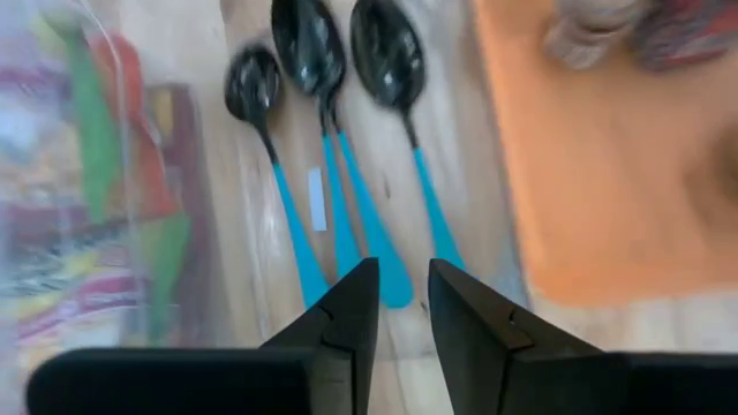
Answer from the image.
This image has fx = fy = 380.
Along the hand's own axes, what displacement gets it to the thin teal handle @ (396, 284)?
Right: 0.005 m, then down: 0.066 m, then forward: 0.100 m

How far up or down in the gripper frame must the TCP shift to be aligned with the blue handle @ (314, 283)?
Down: 0.072 m

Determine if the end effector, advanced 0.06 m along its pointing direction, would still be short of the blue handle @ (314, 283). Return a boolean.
True

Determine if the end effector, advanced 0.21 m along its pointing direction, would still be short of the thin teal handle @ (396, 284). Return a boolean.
False

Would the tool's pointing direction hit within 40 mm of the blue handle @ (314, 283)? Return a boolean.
False

